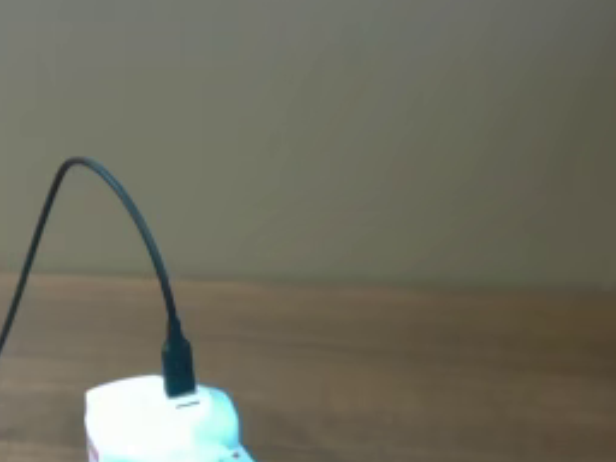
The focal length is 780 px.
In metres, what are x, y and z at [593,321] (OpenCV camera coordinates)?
(0.214, 0.070, 0.609)

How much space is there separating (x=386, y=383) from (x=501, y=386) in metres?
0.074

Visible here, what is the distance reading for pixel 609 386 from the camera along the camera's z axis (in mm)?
518

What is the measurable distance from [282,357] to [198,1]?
0.265m

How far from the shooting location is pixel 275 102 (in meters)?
0.607

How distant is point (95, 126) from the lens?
604 mm

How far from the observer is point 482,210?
0.648 metres

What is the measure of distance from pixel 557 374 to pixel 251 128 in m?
0.285

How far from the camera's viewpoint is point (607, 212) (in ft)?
2.149

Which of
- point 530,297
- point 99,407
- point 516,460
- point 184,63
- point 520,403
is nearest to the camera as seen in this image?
point 99,407

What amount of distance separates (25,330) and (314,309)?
216 millimetres

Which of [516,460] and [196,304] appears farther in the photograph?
[196,304]

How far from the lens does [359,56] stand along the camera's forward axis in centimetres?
59.9

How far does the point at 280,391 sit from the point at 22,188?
284 millimetres

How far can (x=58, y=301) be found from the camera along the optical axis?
0.585m

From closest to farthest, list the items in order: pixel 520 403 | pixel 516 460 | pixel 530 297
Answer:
pixel 516 460, pixel 520 403, pixel 530 297

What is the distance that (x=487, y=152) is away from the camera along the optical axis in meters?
0.631

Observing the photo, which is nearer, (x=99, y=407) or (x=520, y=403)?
(x=99, y=407)

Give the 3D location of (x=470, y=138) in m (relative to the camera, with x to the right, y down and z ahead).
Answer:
(0.123, -0.070, 0.626)

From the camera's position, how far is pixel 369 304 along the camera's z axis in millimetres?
614

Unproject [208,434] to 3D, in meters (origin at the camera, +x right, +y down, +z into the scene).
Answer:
(-0.046, 0.094, 0.352)

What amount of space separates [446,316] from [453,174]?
11.4 centimetres

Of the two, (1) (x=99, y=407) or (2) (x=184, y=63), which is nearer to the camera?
(1) (x=99, y=407)
